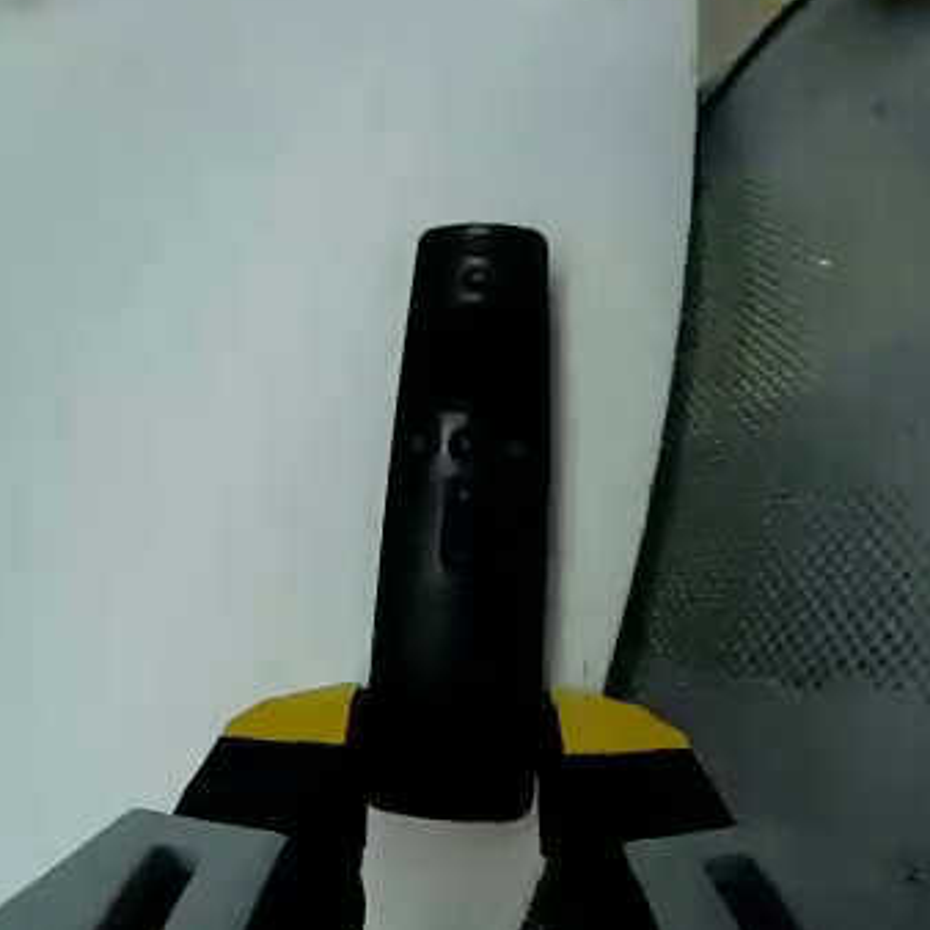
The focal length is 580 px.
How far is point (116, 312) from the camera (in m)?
0.163
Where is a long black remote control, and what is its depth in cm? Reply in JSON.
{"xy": [449, 722], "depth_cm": 10.1}
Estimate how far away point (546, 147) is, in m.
0.197
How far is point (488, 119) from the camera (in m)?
0.202
